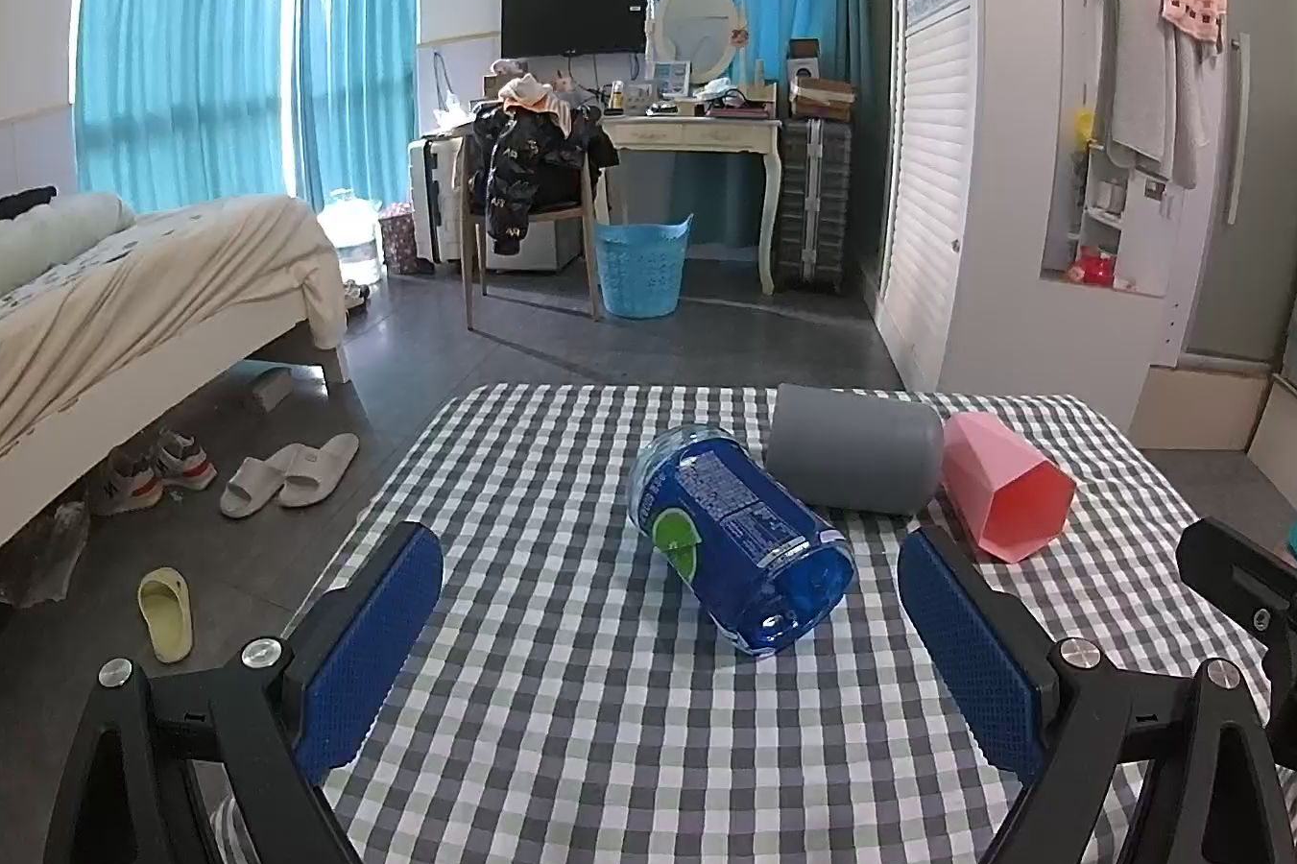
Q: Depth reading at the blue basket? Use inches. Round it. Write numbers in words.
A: seventy-nine inches
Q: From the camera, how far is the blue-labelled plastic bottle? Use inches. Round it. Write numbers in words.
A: nine inches
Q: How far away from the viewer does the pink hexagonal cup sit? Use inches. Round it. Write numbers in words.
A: eleven inches
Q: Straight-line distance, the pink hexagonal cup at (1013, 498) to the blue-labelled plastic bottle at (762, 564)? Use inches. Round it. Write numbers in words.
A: six inches
